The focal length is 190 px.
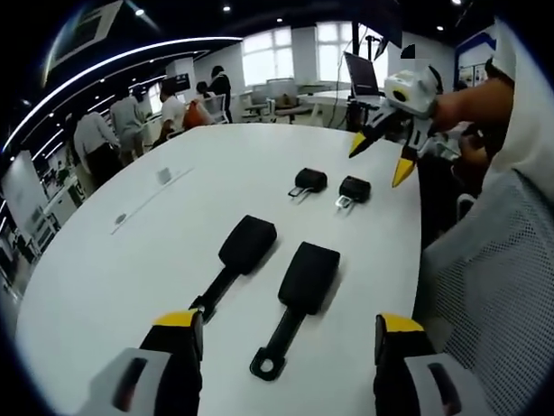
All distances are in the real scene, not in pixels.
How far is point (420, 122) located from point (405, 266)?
0.221 m

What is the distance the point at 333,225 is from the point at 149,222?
35.9 cm

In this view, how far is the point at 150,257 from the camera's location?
0.263 m

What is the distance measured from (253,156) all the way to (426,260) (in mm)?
466

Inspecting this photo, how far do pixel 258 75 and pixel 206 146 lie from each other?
490.8cm

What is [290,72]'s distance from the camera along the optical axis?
391.9cm

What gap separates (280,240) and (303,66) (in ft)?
16.265

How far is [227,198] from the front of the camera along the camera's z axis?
36.6cm

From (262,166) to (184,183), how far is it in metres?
0.202

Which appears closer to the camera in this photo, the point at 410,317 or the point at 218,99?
the point at 410,317

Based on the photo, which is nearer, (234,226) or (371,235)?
(371,235)

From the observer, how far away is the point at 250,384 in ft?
0.404

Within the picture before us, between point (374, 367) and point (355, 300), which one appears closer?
point (374, 367)

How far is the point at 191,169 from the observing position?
0.510 m

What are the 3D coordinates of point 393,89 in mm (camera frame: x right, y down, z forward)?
(169, -183, 207)

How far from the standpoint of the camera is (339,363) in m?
0.132

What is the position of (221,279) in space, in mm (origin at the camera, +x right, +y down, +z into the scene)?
(-71, 88, 221)

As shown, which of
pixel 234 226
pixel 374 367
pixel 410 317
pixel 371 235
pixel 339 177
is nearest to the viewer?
pixel 374 367

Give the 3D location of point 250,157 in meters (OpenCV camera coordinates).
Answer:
(-0.074, -0.139, 0.512)

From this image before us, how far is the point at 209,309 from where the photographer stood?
190mm

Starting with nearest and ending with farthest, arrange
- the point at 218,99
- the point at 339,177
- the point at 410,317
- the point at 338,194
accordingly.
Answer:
the point at 410,317
the point at 338,194
the point at 339,177
the point at 218,99

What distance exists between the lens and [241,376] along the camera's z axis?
0.130m

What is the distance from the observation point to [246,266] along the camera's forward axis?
222 millimetres
